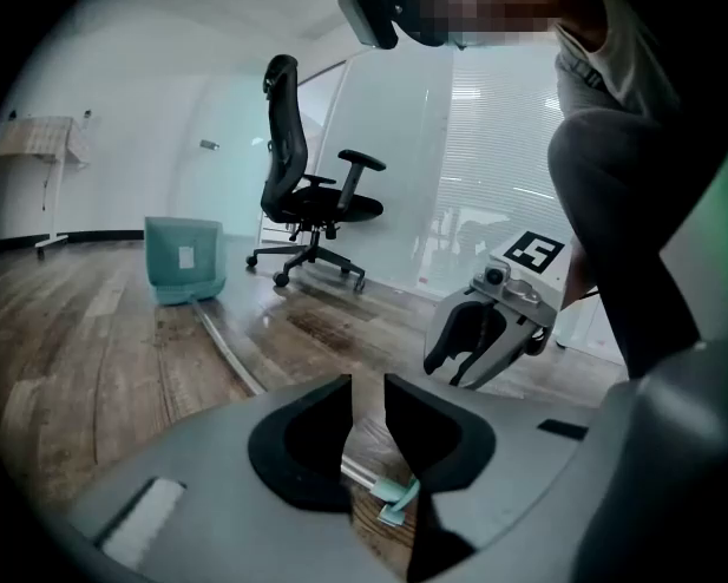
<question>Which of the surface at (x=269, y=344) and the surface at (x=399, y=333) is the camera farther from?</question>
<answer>the surface at (x=399, y=333)</answer>
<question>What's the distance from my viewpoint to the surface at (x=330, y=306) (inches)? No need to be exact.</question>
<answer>roughly 24 inches</answer>
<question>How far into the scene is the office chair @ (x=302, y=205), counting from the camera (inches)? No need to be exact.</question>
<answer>roughly 28 inches</answer>
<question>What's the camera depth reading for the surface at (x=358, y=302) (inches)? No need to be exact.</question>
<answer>roughly 28 inches</answer>
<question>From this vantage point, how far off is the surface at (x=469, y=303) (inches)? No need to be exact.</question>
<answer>roughly 7 inches</answer>
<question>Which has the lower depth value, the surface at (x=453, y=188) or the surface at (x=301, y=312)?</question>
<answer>the surface at (x=301, y=312)</answer>
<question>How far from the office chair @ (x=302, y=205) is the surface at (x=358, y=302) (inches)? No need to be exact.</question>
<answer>roughly 19 inches</answer>
